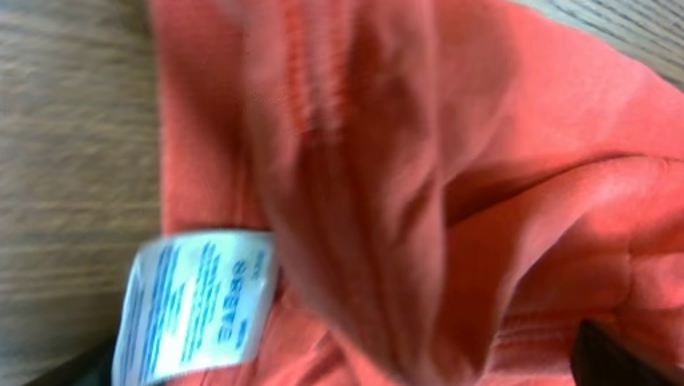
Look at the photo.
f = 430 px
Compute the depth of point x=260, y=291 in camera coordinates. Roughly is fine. 0.10 m
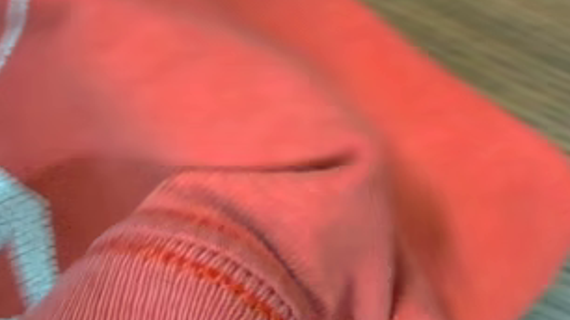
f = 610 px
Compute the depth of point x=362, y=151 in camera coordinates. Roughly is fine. 0.13 m
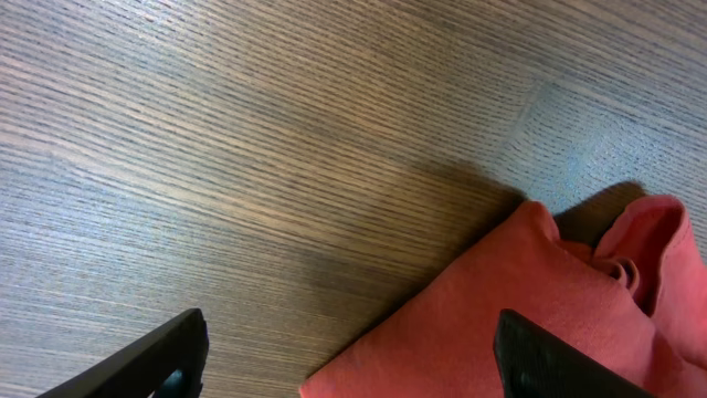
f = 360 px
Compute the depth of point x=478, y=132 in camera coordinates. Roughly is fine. 0.15 m
